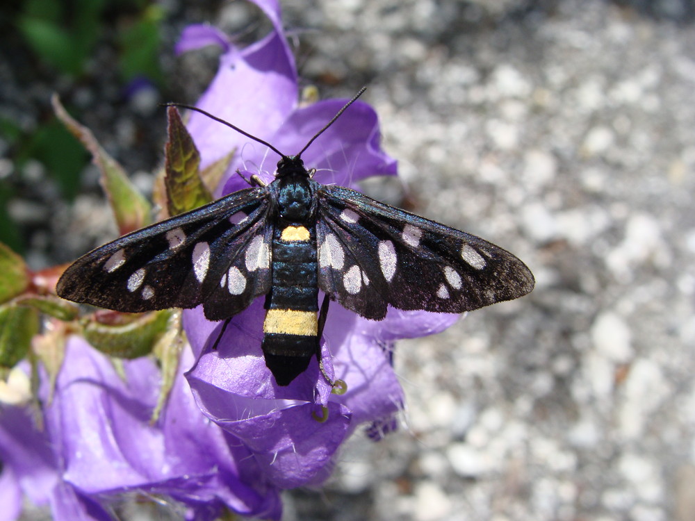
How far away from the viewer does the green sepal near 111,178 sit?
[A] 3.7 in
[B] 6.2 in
[A]
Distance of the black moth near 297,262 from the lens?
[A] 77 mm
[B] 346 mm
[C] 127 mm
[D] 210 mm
[A]
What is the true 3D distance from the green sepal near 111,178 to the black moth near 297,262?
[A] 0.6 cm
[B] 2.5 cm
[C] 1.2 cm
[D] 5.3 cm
[B]
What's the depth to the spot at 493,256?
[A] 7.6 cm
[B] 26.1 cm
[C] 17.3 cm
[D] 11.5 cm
[A]
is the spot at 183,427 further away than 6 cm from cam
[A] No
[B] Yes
[B]
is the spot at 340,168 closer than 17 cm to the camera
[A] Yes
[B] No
[A]
